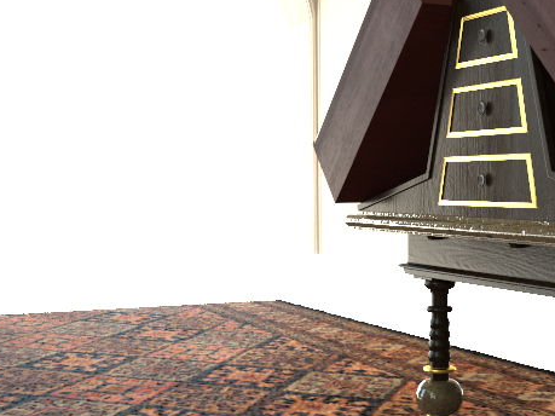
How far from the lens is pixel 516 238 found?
263cm

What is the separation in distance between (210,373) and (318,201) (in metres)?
12.4

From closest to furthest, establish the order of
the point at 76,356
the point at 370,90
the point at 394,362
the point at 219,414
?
the point at 370,90
the point at 219,414
the point at 394,362
the point at 76,356

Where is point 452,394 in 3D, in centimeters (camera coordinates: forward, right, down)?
(339, 56, 60)

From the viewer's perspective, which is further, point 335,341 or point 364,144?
point 335,341

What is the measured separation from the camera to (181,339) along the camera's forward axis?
8.82 metres

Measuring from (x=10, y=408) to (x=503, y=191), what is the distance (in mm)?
4220

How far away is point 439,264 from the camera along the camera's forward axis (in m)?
3.30

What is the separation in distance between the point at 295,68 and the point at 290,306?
9775 millimetres

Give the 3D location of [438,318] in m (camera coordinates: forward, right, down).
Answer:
(3.42, 0.52, 0.36)

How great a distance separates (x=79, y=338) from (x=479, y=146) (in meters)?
6.64

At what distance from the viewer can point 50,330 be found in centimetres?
949

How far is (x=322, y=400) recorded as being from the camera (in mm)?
6210

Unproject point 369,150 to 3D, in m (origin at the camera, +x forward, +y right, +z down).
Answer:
(3.35, 0.29, -0.18)

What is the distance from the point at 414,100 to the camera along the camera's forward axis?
3229 millimetres

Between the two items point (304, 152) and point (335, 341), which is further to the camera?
point (304, 152)

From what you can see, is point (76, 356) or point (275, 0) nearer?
point (76, 356)

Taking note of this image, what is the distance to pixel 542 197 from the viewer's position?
258 centimetres

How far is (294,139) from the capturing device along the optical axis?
20239 millimetres

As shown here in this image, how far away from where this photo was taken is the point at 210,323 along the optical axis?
32.1ft

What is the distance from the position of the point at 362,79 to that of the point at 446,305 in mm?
775

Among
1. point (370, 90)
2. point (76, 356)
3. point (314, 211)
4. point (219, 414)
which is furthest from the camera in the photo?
point (314, 211)

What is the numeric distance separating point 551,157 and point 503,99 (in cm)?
26
